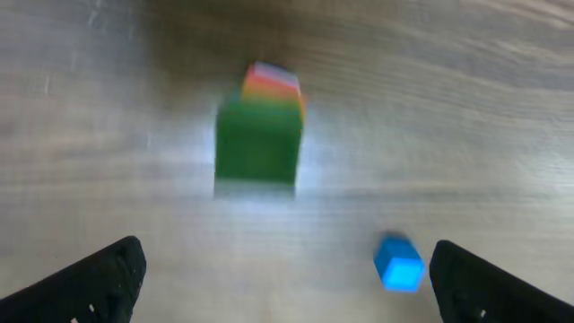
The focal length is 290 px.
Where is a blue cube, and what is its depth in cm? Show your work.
Pixel: (396, 263)
Edges: (399, 237), (399, 291)
Size in the image = 291 - 237 = 54 px
Physical size ≈ 4.1 cm
Depth = focal length * physical size / size in the image = 290 * 4.1 / 54 = 22.0 cm
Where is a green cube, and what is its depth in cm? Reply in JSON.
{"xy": [257, 143], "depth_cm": 11.3}
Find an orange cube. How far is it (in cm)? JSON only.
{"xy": [273, 85], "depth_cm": 14.3}
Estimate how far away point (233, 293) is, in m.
0.257
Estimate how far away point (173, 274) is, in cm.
24.4
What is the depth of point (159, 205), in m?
0.215
